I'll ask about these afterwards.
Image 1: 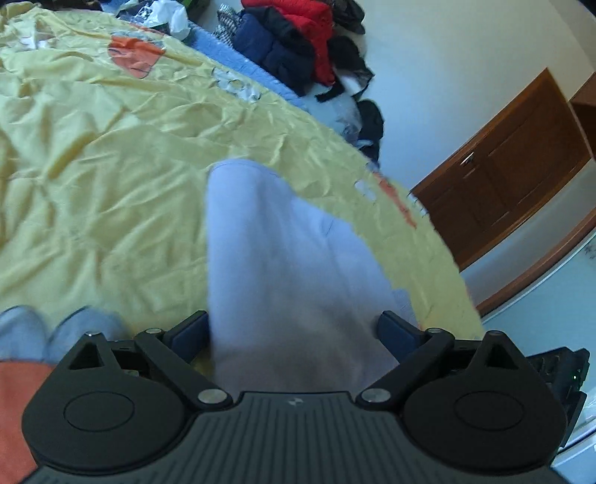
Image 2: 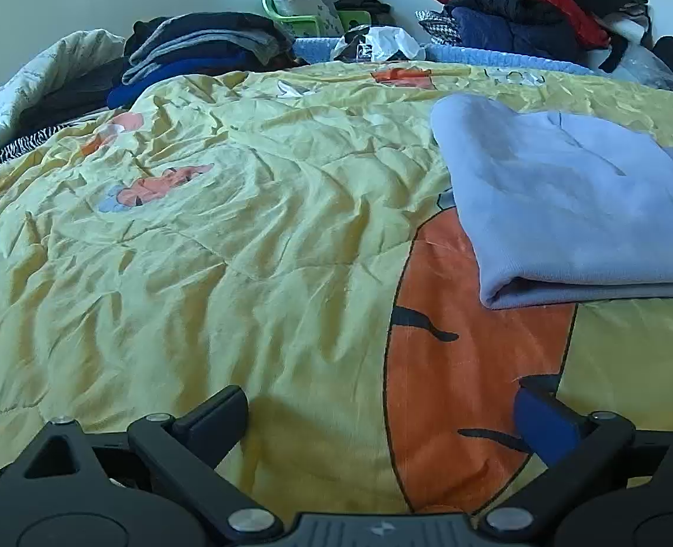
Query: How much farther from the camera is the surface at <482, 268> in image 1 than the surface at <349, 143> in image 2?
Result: 1.701 m
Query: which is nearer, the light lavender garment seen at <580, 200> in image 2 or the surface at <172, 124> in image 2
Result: the light lavender garment seen at <580, 200> in image 2
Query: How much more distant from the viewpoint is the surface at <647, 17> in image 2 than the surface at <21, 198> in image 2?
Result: 1.017 m
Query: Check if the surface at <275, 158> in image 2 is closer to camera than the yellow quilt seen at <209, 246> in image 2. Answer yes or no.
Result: no
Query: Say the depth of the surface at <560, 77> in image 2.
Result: 0.610 m
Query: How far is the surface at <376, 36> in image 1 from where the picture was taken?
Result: 1.433 m
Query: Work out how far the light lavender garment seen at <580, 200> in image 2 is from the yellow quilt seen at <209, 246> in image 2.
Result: 0.213 m
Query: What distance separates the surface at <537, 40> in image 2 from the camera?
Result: 1.246 m
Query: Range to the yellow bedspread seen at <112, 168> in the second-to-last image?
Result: 0.153 m
